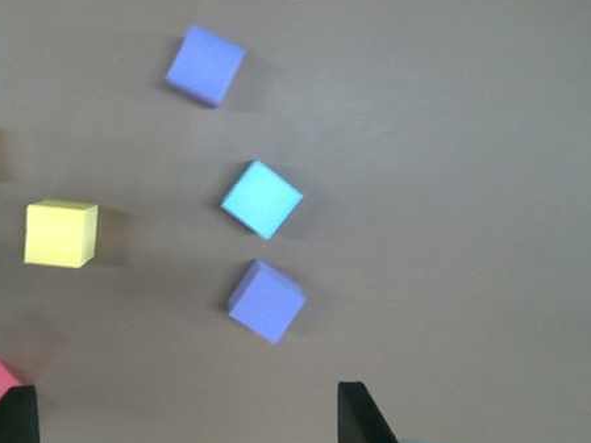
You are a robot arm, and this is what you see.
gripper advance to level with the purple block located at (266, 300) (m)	0.373
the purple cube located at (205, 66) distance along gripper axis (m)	0.377
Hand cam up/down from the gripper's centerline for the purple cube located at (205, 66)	up
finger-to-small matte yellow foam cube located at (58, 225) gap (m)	0.405
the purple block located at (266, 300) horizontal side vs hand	right
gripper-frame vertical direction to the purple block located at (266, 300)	down
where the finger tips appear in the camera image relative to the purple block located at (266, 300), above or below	below
